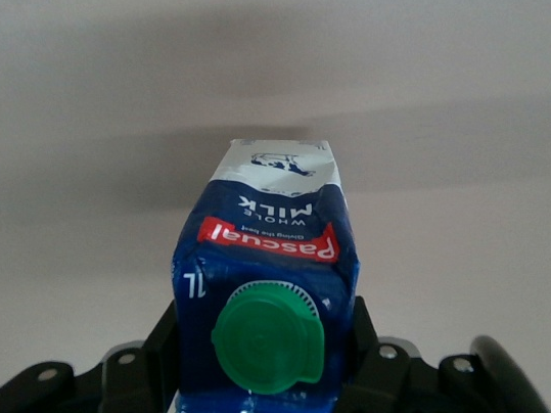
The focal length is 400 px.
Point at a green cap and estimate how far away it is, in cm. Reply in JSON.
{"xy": [267, 335], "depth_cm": 12.0}
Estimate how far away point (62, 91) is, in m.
0.351
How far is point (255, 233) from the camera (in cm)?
15.2
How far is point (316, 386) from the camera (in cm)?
12.6
